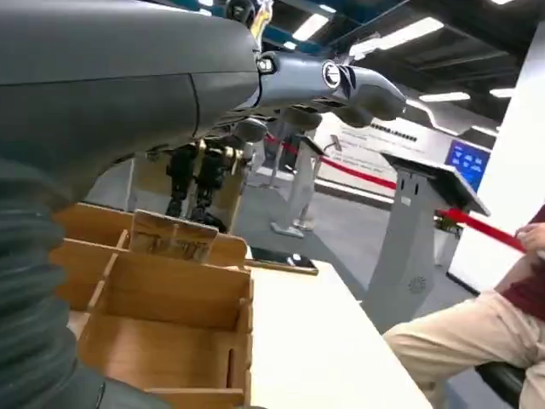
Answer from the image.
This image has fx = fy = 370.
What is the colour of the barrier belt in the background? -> The barrier belt is red.
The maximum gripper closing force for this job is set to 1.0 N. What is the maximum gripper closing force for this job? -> 1.0 N
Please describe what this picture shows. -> A grey robot arm extends over a divided wooden box on a pale table in an indoor exhibition space, with a seated person partly visible at the right.
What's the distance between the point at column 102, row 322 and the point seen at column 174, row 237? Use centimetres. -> 8.2 centimeters.
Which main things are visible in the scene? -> Robot arm, wooden box, table, display stands, barrier belt, seated person
